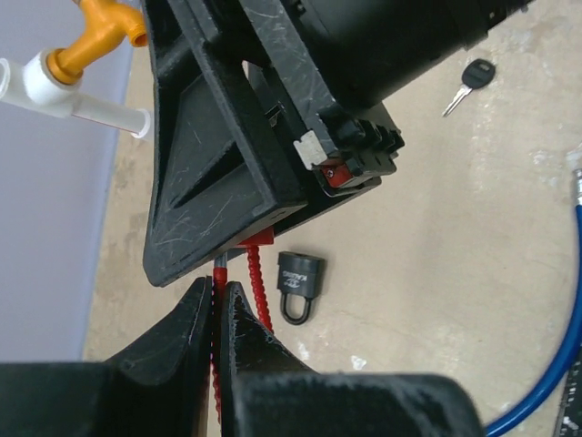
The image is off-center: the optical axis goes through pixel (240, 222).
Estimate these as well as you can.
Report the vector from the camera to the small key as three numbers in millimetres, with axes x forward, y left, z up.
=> 394, -243, 152
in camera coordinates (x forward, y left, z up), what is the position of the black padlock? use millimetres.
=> 473, -72, -56
